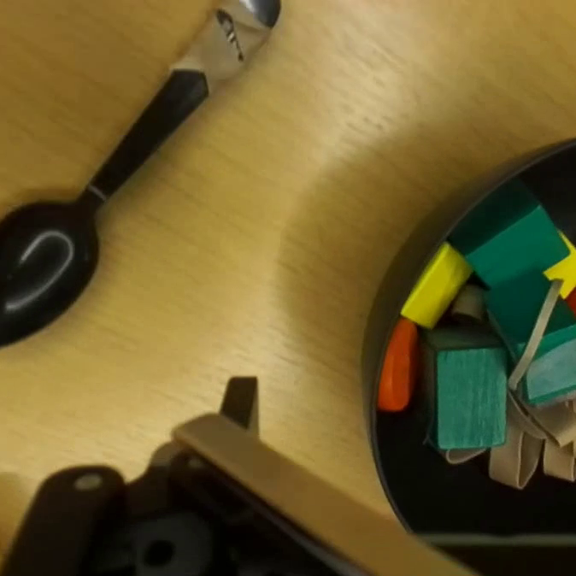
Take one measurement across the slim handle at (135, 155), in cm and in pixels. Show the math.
Actual size ≈ 5.6 cm
Edges: (99, 204), (199, 72)
Size in the image = √((199 − 99)² + (204 − 72)²) = 166 px
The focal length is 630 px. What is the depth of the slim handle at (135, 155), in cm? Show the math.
Distance = focal length × actual size / size in the image = 630 × 5.6 / 166 = 21.3 cm
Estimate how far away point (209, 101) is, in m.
0.225
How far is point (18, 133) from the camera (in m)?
0.215
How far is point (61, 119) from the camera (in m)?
0.217
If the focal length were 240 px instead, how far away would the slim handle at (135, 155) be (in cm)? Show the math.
Distance = focal length × actual size / size in the image = 240 × 5.6 / 166 = 8.1 cm
